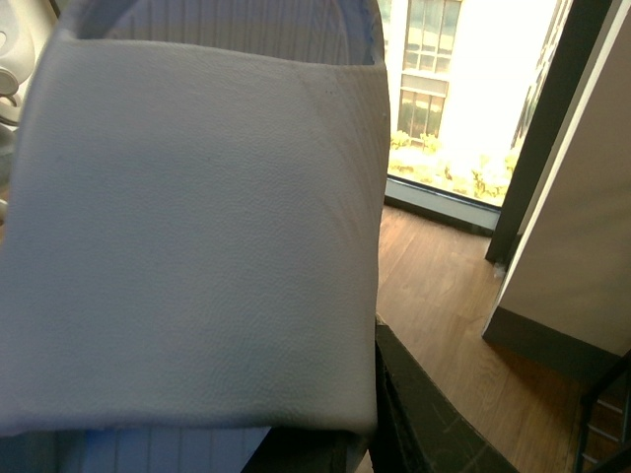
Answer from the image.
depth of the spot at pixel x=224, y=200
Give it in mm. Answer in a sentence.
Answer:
Judging by eye, the spot at pixel x=224, y=200 is 63 mm from the camera.
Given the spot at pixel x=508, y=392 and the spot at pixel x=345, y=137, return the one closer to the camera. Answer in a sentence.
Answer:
Between the spot at pixel x=508, y=392 and the spot at pixel x=345, y=137, the one closer to the camera is the spot at pixel x=345, y=137.
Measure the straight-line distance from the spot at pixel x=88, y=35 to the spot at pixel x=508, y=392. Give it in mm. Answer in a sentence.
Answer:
The straight-line distance between the spot at pixel x=88, y=35 and the spot at pixel x=508, y=392 is 818 mm.
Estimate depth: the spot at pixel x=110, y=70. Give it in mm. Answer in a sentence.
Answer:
The distance between the lens and the spot at pixel x=110, y=70 is 69 mm.
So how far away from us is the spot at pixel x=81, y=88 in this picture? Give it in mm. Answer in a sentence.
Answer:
The distance from the camera to the spot at pixel x=81, y=88 is 69 mm.
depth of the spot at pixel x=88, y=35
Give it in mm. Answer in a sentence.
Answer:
Judging by eye, the spot at pixel x=88, y=35 is 75 mm from the camera.
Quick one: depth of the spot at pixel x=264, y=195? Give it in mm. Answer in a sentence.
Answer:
The spot at pixel x=264, y=195 has a depth from the camera of 64 mm.
